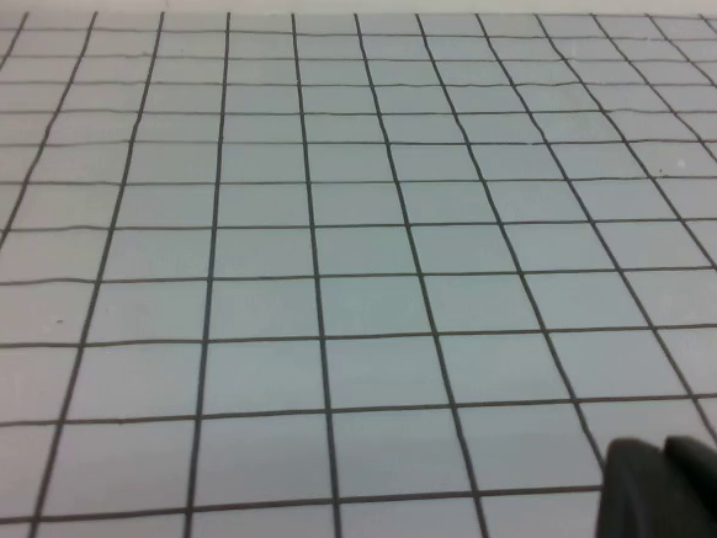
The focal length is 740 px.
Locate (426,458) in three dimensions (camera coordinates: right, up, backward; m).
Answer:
(0.025, -0.068, -0.267)

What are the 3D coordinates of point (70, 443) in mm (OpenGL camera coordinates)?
(-100, -61, -259)

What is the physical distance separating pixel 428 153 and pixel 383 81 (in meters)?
0.088

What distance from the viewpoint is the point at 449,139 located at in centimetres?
44.1

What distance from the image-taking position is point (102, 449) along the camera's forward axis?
0.847 feet

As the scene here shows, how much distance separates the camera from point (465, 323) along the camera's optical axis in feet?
1.057

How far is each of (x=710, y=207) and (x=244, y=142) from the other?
25.7cm

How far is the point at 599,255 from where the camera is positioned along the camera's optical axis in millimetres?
367

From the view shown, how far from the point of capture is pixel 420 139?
0.438 m

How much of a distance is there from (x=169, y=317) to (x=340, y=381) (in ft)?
0.256

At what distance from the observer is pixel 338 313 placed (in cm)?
32.0

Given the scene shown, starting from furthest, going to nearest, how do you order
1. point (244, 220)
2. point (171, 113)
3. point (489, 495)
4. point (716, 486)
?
1. point (171, 113)
2. point (244, 220)
3. point (489, 495)
4. point (716, 486)

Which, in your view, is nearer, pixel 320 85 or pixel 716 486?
pixel 716 486

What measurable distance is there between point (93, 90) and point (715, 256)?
359mm

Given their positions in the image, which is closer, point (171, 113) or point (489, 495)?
point (489, 495)

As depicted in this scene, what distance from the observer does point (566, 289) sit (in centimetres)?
34.5

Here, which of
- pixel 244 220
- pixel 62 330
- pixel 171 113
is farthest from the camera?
pixel 171 113

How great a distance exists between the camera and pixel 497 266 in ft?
1.162

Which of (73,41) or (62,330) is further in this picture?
(73,41)

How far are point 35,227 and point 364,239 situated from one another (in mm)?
154

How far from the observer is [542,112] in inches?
18.66

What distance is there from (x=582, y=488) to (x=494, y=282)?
110mm

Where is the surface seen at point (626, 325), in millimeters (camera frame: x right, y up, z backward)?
(118, -25, -329)
